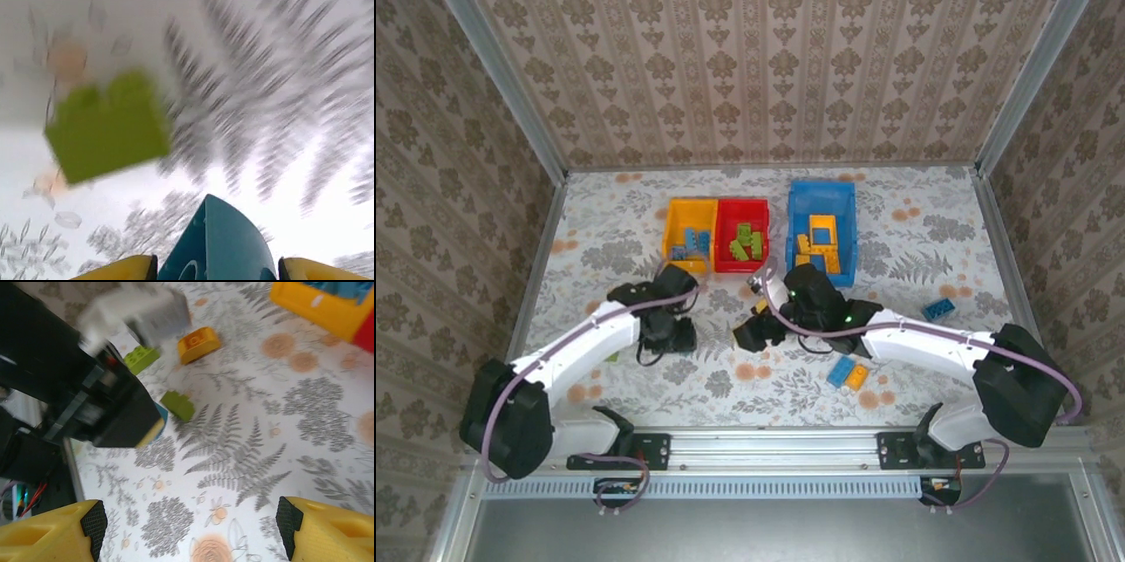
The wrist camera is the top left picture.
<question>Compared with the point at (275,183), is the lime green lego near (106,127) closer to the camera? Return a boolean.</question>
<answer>True</answer>
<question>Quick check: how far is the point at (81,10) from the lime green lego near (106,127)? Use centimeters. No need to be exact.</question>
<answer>5 cm.</answer>
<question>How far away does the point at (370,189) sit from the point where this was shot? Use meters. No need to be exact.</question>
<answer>0.15 m.</answer>
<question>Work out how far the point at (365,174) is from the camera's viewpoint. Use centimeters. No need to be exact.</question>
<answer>15 cm.</answer>
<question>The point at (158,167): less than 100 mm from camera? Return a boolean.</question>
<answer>False</answer>
